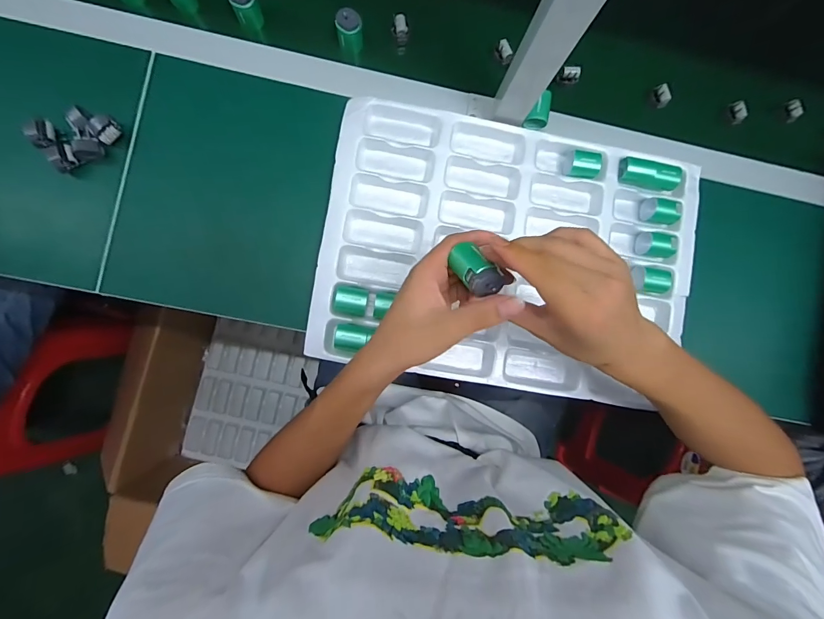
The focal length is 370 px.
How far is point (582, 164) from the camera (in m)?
0.448
